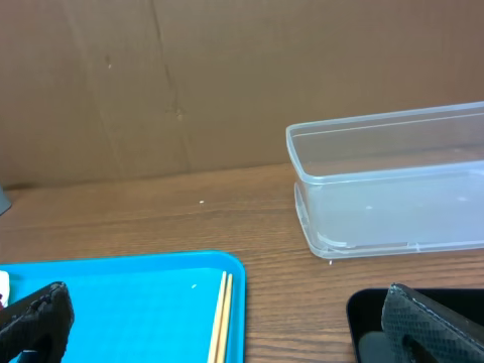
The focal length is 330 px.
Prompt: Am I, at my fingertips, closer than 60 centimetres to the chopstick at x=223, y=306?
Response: Yep.

